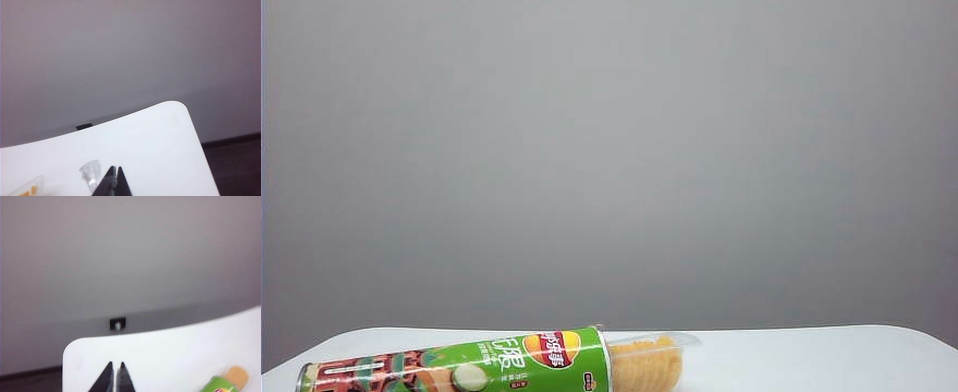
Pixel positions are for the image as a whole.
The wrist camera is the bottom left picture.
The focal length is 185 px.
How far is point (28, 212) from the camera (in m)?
0.565
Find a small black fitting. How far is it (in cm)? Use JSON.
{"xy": [118, 324], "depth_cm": 98.9}
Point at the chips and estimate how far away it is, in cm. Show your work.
Position in the image: (237, 375)
Opposite edges: (229, 369), (246, 383)
Apparent span = √((246 − 229)² + (383 − 369)²) = 22 px
True span ≈ 4.6 cm
Distance = focal length × true span / apparent span = 185 × 4.6 / 22 = 38.7 cm
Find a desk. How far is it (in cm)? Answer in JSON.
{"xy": [163, 351], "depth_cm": 50.2}
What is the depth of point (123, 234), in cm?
68.0
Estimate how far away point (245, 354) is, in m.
0.504
